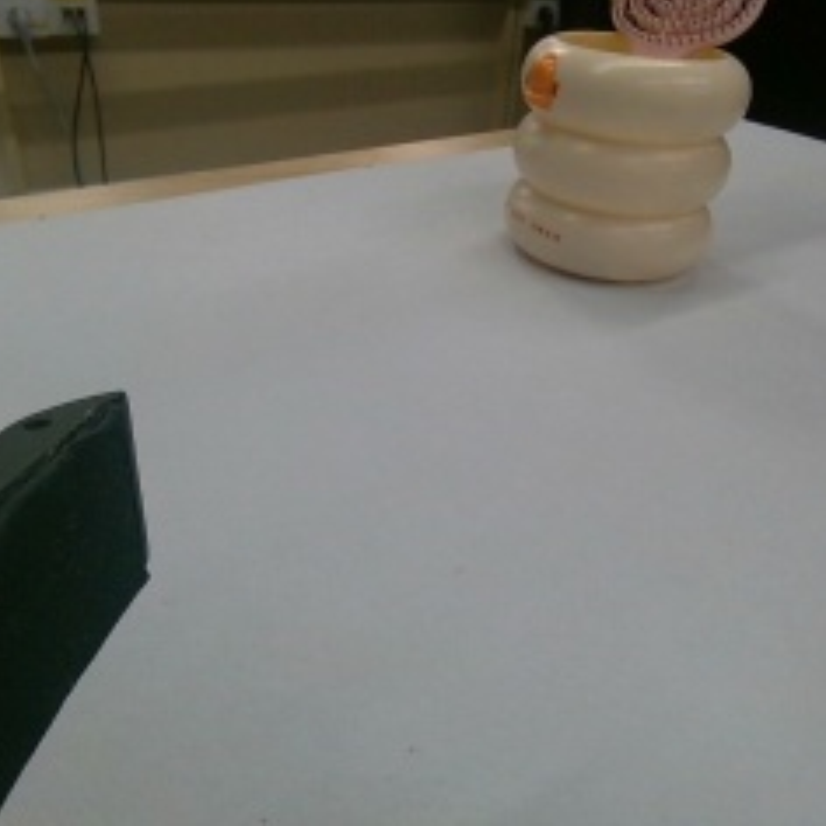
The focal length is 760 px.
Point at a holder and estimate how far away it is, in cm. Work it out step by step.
Location: (624, 155)
Opposite edges: (515, 150), (728, 164)
Apparent span = sqrt((728 - 515)^2 + (164 - 150)^2) = 213 px
Physical span: about 9.7 cm
Distance from the camera = focal length * physical span / apparent span = 760 * 9.7 / 213 = 34.6 cm
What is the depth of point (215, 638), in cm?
17.8
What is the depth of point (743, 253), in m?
0.413
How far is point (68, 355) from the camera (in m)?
0.278
